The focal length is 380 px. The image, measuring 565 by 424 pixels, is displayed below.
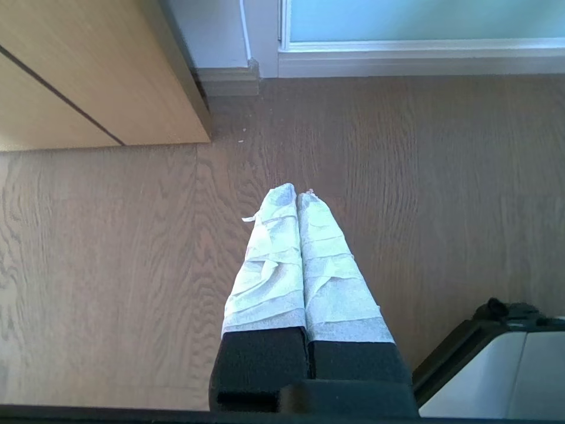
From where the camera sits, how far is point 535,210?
0.69 meters

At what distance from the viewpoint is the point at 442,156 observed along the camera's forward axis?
0.70 metres

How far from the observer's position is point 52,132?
578 mm

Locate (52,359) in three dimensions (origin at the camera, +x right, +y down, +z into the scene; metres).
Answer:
(-0.393, 0.252, 0.622)

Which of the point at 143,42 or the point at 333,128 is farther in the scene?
the point at 333,128

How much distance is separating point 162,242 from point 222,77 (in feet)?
0.99

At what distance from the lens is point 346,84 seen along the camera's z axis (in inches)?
28.24

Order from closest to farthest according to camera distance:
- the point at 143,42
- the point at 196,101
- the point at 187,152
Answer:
the point at 143,42, the point at 196,101, the point at 187,152

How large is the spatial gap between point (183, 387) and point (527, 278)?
609mm

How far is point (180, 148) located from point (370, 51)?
0.36 meters

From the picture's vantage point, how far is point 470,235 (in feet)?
2.25

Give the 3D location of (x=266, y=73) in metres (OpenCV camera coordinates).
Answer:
(-0.029, -0.249, 0.695)

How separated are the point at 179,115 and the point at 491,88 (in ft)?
1.84

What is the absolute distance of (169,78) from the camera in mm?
437

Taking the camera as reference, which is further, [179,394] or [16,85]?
[179,394]

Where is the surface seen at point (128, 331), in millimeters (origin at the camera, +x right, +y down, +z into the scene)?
(-262, 202, 631)

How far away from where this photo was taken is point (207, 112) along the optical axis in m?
0.63

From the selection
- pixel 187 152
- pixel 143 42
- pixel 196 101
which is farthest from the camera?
pixel 187 152

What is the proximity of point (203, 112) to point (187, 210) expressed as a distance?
172mm

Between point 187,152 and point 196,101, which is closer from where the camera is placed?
point 196,101

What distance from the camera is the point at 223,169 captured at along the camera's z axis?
685 millimetres

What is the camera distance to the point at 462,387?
41.1 centimetres

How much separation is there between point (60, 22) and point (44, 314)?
50.7 cm
